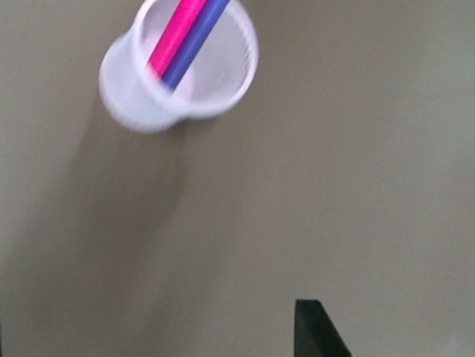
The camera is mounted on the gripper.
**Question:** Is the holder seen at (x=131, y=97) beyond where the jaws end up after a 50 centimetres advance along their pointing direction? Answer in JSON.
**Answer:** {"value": false}

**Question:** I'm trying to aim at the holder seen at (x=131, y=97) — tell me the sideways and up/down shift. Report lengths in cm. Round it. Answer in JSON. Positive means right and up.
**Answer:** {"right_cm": -2, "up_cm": 6}

